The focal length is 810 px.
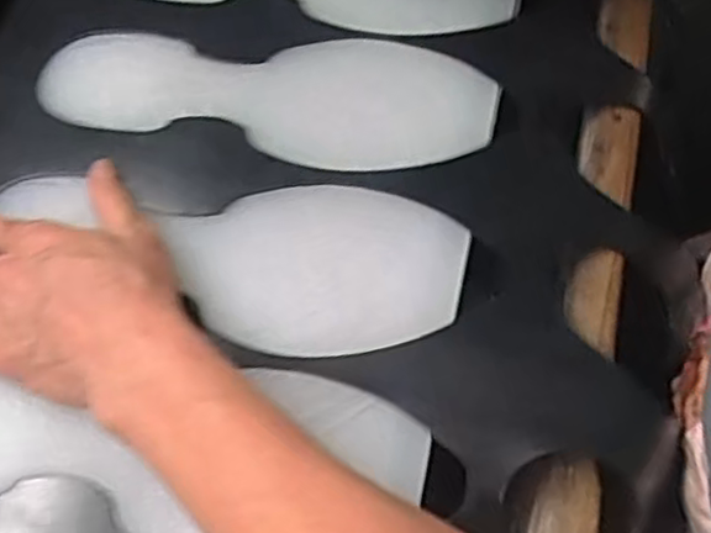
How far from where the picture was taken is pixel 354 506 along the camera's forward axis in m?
0.313

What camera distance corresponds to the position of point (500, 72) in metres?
0.505

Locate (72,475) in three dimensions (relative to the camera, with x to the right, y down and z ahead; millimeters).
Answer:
(-136, 100, 388)

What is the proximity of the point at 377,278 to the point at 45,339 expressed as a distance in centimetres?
17.4

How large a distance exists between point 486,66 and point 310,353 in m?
0.216

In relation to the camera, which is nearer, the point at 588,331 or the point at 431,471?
the point at 431,471

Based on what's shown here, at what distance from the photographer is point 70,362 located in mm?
377

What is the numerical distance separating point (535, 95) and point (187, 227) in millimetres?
231

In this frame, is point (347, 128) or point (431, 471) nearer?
point (431, 471)

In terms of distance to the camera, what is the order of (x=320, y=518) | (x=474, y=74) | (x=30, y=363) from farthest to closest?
(x=474, y=74), (x=30, y=363), (x=320, y=518)

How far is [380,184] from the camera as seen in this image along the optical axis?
0.462 meters

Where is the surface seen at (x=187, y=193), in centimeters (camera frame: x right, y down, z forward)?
(-9.7, -4.2, 45.6)

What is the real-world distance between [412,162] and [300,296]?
0.103 m

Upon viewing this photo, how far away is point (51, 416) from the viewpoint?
15.70 inches

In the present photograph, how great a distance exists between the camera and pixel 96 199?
434 millimetres

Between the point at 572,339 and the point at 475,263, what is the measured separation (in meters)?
0.063

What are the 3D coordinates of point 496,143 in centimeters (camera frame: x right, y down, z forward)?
(8.2, -7.3, 48.3)

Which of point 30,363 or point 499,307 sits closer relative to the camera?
point 30,363

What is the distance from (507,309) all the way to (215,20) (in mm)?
262

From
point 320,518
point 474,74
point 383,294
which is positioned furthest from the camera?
point 474,74

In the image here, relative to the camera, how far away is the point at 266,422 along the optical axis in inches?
13.27

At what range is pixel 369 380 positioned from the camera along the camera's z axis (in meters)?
0.415

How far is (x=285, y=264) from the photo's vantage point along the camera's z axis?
44.3 cm
